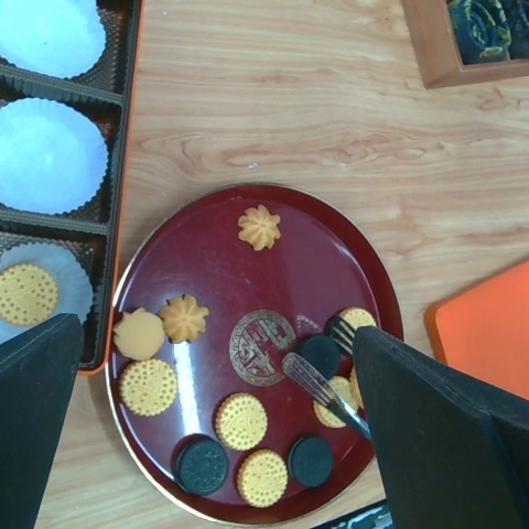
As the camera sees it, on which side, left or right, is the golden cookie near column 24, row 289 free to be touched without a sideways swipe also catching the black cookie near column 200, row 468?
Left
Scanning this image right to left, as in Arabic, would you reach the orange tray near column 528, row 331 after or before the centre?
Before
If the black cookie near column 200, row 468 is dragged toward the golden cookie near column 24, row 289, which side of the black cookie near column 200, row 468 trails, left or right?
Right
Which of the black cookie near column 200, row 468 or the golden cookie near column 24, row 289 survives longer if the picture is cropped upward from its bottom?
The golden cookie
